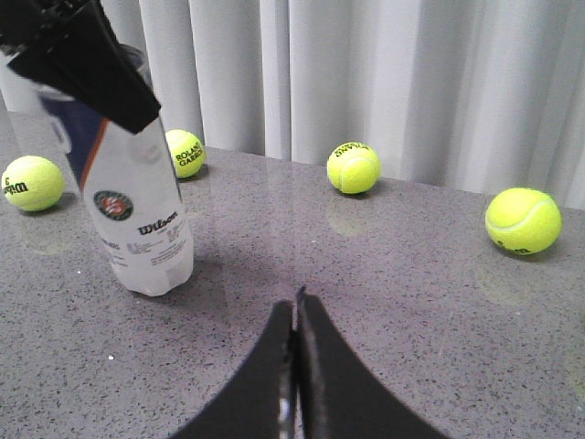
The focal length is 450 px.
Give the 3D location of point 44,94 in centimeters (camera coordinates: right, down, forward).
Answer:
(-15.4, -7.2, 28.5)

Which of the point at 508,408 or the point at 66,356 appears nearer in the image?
the point at 508,408

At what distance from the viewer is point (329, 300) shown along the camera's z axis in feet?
1.34

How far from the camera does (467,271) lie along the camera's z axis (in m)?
0.45

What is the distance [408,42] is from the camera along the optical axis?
1.820 feet

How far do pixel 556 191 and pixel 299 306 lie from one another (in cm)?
58.8

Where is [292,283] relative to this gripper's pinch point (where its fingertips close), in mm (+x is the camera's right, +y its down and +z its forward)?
(-1, 40, 315)

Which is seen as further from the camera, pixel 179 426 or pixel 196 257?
pixel 196 257

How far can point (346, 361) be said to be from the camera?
8.2 cm

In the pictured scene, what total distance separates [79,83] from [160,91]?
0.52 metres

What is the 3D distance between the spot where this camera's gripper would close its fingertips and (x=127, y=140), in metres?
0.24

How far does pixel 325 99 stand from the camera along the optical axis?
25.08 inches

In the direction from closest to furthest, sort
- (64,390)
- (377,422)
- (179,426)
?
(377,422) < (179,426) < (64,390)

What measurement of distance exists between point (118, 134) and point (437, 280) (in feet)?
1.02

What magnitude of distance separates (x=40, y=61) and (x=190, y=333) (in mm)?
230

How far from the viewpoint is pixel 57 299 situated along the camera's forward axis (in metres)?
0.41

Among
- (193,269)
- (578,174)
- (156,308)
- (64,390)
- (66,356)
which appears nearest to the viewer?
(64,390)

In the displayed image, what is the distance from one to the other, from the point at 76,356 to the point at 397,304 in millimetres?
269

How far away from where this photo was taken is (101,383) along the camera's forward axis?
330mm

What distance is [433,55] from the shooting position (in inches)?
22.00

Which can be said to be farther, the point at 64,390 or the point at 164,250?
the point at 164,250

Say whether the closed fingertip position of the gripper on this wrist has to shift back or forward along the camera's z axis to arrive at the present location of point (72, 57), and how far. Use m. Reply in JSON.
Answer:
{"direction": "forward", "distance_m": 0.132}

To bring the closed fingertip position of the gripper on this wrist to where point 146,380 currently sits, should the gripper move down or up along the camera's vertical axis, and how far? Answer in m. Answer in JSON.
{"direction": "down", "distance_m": 0.093}

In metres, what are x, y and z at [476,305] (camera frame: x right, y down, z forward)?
(0.166, 0.085, 0.401)

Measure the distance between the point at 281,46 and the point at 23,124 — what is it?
1.825 ft

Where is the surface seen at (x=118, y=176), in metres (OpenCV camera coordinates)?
(-0.124, -0.023, 0.327)

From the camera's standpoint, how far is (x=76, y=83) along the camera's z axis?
256mm
